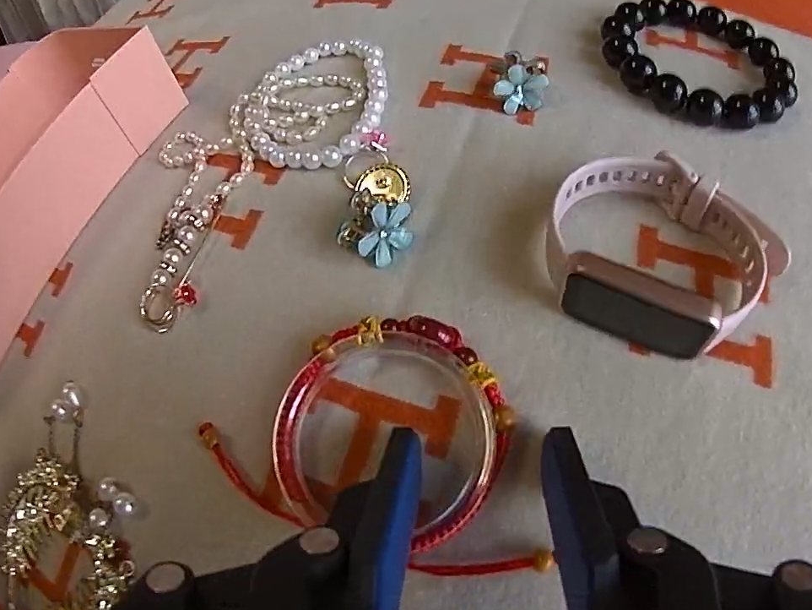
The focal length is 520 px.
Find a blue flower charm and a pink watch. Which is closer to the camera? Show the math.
Blue flower charm: at (387, 238), depth ≈ 15.5 cm
Pink watch: at (607, 295), depth ≈ 12.8 cm
Compare the depths: 12.8 < 15.5
Closer to the camera: pink watch
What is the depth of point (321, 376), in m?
0.140
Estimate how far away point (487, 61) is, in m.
0.201
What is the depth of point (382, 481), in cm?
9.5
